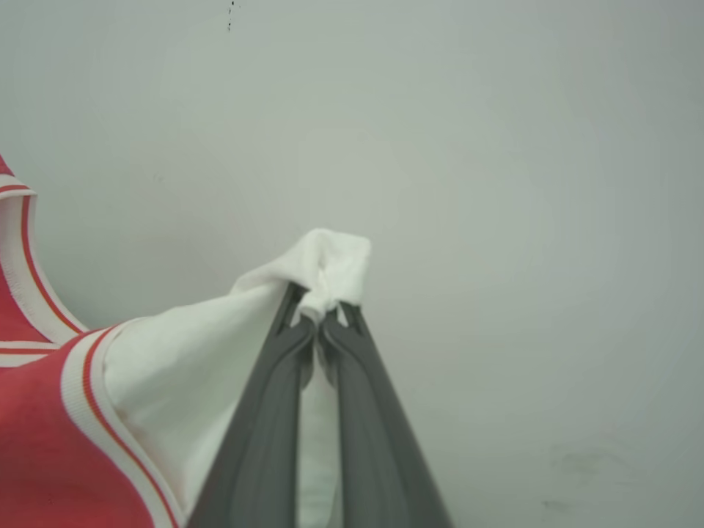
[INFO] larger camera distance the surface at (682, 488) or the surface at (675, 103): surface at (682, 488)
[INFO] larger camera distance the surface at (293, 213) or the surface at (484, 104): surface at (293, 213)
[INFO] the surface at (235, 18) z-depth (centimeters): 43.8
[INFO] lens-to-surface at (276, 114) distance (centimeters): 46.0
[INFO] the surface at (675, 103) ↔ the surface at (293, 213) distance (centimeters): 41.9
[INFO] Euclidean the surface at (235, 18)–the surface at (515, 190) (centimeters): 40.5
